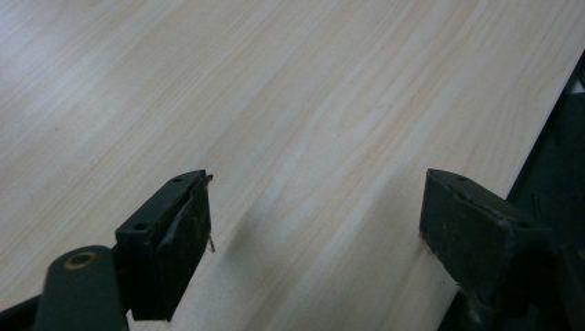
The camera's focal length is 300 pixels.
Question: What's the range from the camera to the point at <174, 53>?
Answer: It's about 15.7 centimeters away.

Question: What's the range from the camera to the point at <297, 102>?
Answer: It's about 13.5 centimeters away.

Question: What's the range from the camera to the point at <18, 204>?
Answer: It's about 13.4 centimeters away.

Question: What's the range from the camera to the point at <487, 22>?
Answer: It's about 13.9 centimeters away.

Question: What's the range from the camera to the point at <518, 137>?
Answer: It's about 11.6 centimeters away.

Question: What's the range from the camera to the point at <373, 65>?
Answer: It's about 13.8 centimeters away.

